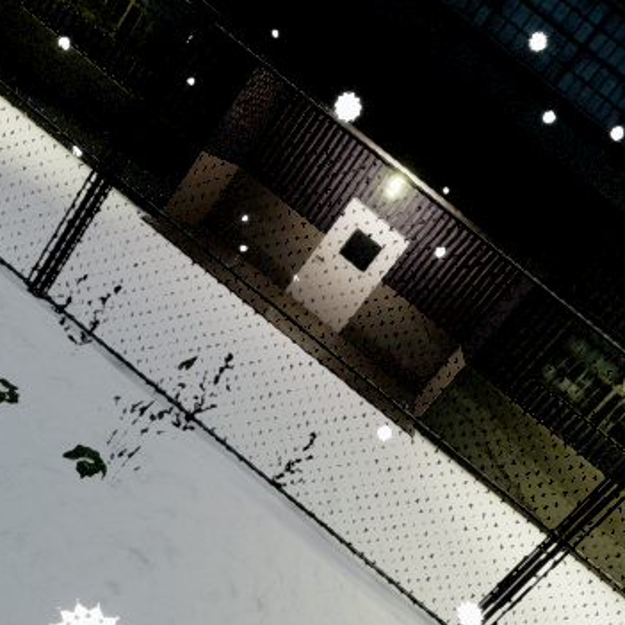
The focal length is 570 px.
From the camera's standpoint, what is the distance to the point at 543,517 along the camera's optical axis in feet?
32.3

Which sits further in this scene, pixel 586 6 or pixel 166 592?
pixel 586 6

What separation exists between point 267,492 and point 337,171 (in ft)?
26.7

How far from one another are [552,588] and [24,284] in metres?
8.00

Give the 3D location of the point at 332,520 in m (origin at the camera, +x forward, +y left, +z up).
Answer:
(5.64, -0.21, -2.14)

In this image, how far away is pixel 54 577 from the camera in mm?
3221

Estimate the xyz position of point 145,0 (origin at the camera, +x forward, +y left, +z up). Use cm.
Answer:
(1058, 287, 536)

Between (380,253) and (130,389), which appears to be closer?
(130,389)

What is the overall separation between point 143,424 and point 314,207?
313 inches

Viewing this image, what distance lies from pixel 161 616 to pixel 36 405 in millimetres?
1900

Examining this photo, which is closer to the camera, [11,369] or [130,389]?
[11,369]

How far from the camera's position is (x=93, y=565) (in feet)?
11.3

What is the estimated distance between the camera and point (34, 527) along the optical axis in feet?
11.3

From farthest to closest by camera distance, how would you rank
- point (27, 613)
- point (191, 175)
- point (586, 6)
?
point (191, 175) > point (586, 6) > point (27, 613)

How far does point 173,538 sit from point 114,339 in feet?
8.56

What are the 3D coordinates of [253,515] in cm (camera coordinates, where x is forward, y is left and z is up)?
(488, 50, -179)

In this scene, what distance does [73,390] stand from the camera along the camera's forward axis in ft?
15.9

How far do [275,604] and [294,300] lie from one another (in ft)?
28.5

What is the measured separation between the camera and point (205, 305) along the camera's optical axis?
28.6 feet

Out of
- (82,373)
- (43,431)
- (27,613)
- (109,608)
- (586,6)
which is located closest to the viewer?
(27,613)

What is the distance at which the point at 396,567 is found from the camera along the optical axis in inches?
223

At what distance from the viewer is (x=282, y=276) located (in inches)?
492

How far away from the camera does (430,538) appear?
265 inches
